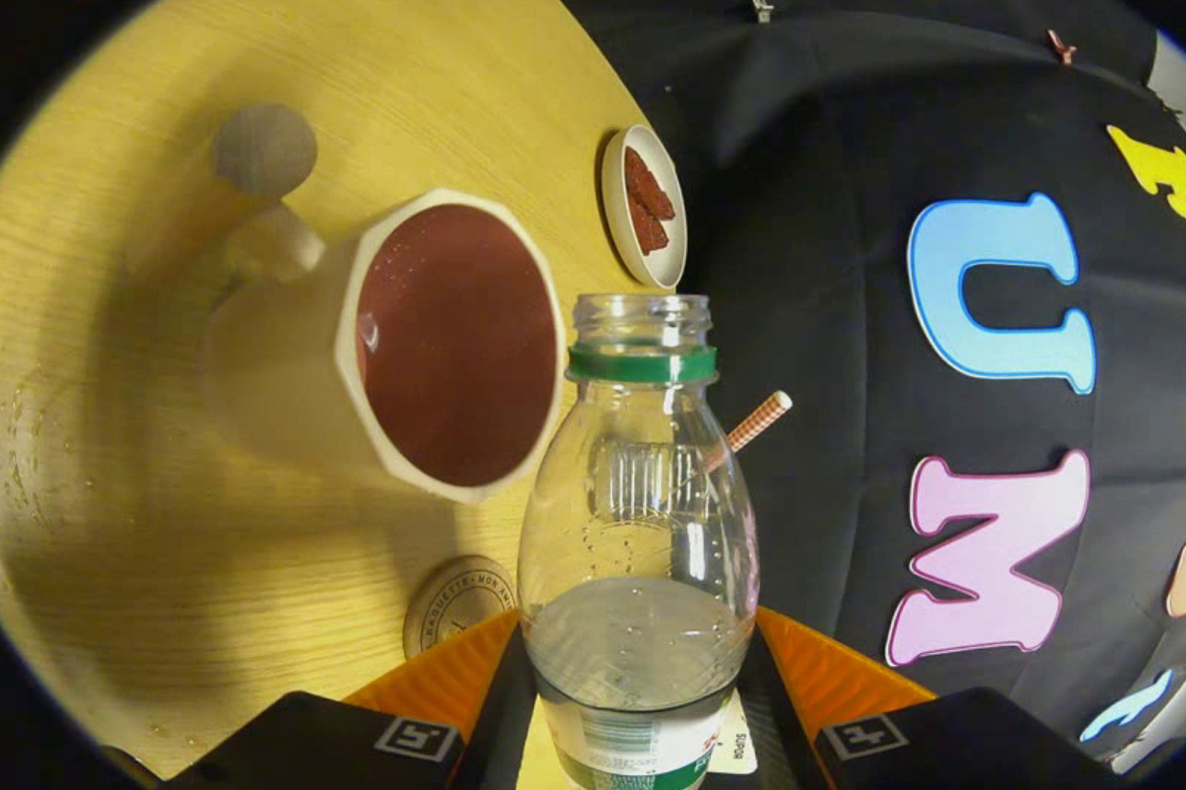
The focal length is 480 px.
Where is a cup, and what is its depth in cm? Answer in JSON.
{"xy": [338, 406], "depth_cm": 6.4}
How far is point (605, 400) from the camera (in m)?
0.096
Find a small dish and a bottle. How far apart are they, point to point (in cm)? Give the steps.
Small dish: at (666, 277), depth ≈ 53.3 cm
Bottle: at (639, 568), depth ≈ 9.5 cm
Difference in the image plane ≈ 21.6 cm
Depth difference = 53.3 − 9.5 = 43.8 cm
Distance = √(difference in the image plane² + depth difference²) = √(21.6² + 43.8²) = 48.8 cm
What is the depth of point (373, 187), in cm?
19.3
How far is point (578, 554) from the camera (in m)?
0.096
